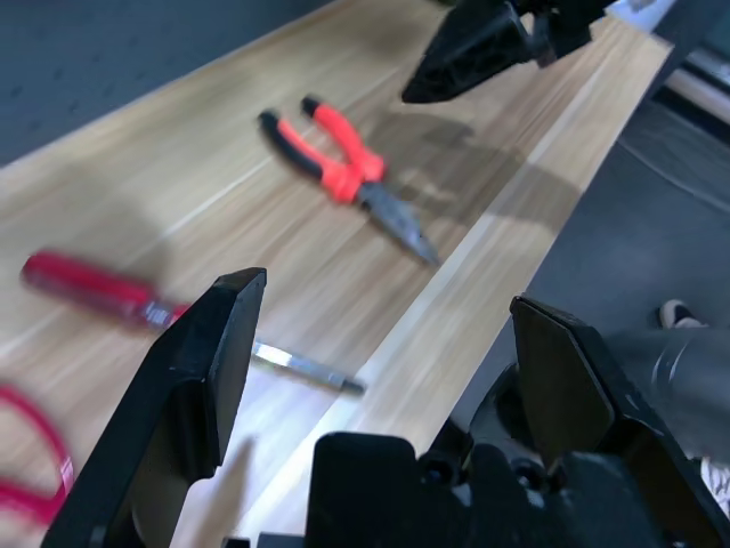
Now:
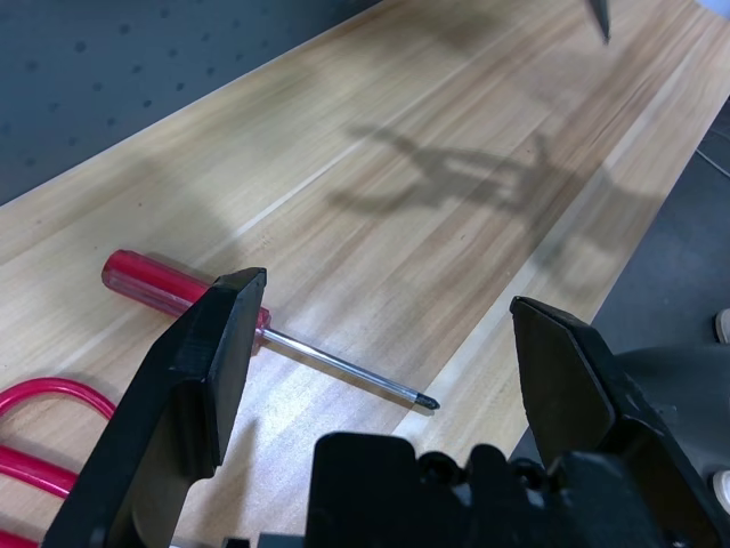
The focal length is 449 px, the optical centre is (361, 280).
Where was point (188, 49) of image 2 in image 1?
[113, 52]
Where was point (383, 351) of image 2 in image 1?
[313, 340]
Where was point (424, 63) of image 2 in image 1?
[356, 68]
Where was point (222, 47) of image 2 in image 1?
[150, 51]
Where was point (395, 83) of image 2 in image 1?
[327, 88]
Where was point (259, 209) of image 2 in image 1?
[190, 209]
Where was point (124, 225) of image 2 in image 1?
[49, 227]
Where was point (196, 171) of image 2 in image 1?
[126, 173]
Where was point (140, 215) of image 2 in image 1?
[67, 217]
